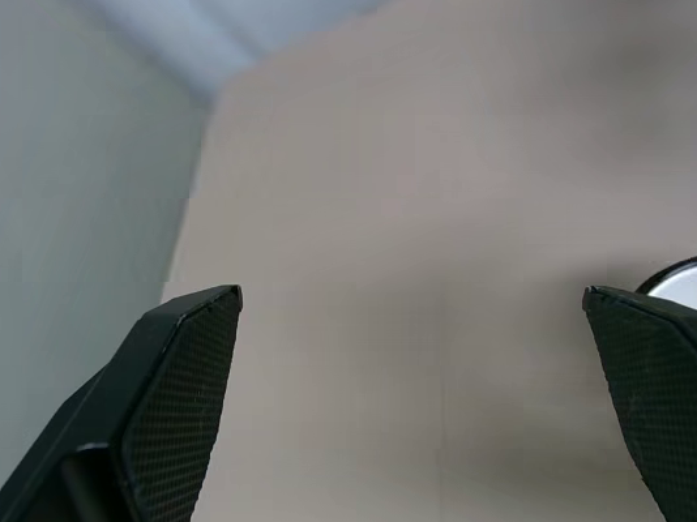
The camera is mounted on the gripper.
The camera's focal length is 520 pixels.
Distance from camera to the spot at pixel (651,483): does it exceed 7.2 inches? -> no
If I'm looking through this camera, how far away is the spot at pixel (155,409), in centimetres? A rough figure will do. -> Roughly 6 centimetres from the viewpoint.
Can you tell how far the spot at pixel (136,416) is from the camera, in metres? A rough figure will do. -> It's about 0.06 metres away.
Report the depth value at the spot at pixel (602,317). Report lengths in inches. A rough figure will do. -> Around 4 inches.
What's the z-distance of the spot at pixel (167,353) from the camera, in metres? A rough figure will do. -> Close to 0.07 metres.
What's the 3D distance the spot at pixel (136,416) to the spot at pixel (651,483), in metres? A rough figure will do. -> I'd say 0.08 metres.
